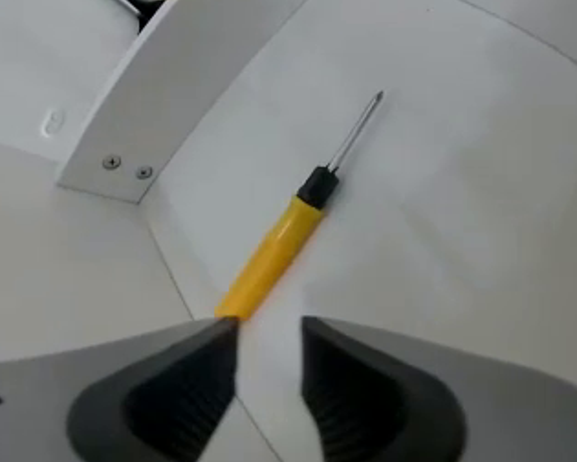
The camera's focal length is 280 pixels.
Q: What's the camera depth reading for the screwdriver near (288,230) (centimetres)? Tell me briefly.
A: Roughly 15.0 centimeters from the viewpoint.
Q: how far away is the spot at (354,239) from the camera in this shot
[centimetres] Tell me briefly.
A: Roughly 14.3 centimeters from the viewpoint.
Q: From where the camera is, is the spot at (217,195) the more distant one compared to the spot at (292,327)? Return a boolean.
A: True
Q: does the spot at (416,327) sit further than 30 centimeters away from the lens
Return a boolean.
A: False
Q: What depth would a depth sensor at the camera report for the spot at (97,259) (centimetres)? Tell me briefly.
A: Roughly 16.7 centimeters.
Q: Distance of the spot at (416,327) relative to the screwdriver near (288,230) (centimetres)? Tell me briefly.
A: They're about 8.0 centimeters apart.
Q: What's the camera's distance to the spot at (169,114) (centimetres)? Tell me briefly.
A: Somewhere near 18.4 centimeters.
